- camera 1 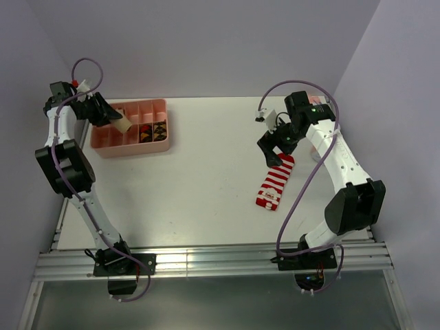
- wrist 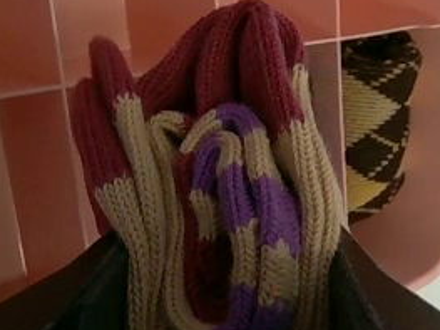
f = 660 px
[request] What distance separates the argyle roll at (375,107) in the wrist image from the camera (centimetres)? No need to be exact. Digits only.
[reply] 28
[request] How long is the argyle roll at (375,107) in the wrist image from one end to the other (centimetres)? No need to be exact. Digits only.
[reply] 8
